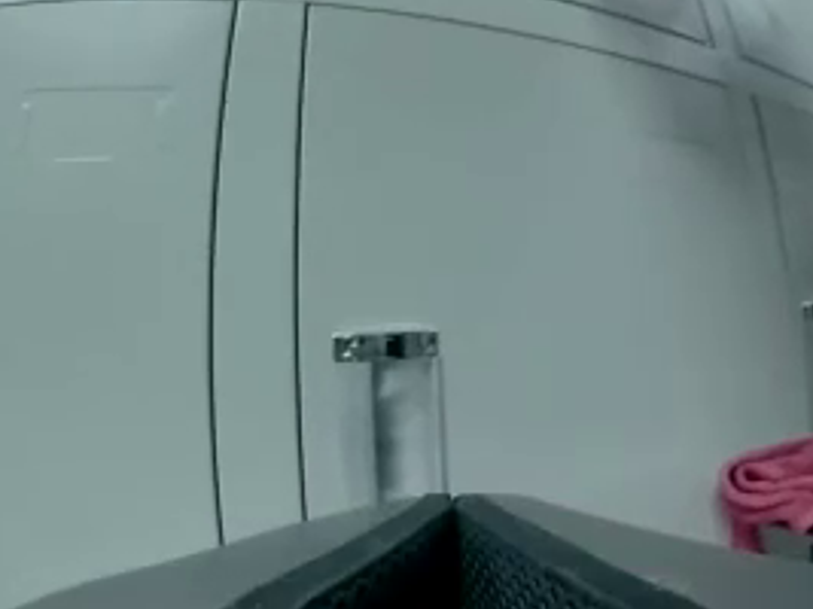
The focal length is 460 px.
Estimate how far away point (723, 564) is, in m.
0.068
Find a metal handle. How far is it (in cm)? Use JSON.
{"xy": [400, 412], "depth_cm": 16.8}
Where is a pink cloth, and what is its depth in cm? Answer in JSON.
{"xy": [750, 488], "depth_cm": 20.3}
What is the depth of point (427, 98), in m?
0.194
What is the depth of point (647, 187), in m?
0.226
